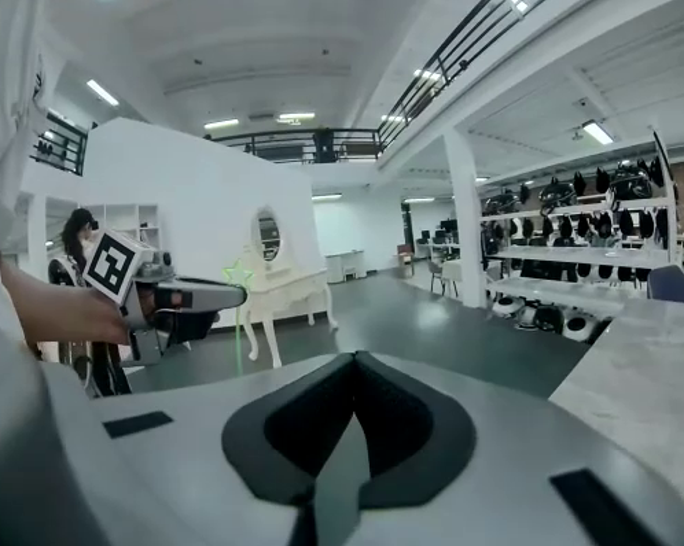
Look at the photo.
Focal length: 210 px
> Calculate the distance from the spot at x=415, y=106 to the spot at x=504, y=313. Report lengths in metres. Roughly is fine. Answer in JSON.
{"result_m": 3.7}
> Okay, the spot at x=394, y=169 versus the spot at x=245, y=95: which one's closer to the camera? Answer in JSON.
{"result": "spot at x=394, y=169"}
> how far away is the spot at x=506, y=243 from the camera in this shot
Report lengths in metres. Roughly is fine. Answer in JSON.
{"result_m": 2.3}
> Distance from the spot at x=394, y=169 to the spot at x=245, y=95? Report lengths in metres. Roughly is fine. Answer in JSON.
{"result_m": 5.4}
